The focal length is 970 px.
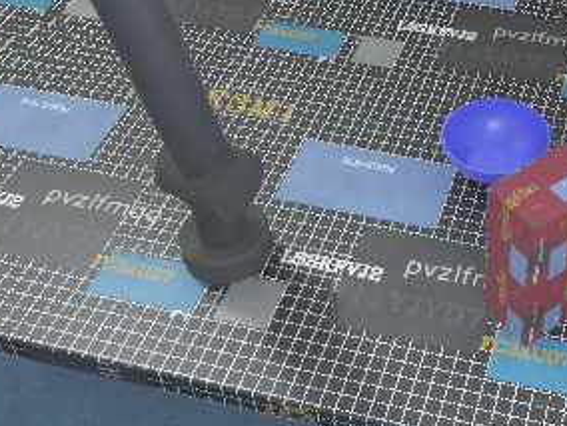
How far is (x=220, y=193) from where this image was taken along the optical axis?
888 mm

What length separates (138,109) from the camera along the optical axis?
3.858ft

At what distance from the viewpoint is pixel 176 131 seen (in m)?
0.839

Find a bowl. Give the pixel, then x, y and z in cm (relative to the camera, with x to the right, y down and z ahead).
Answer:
(494, 139), at (23.4, -8.1, 106.2)

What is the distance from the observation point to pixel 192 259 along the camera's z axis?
96.7 cm

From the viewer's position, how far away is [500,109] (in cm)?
105.4

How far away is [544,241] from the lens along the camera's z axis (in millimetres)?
781

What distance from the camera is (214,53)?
1.233 meters
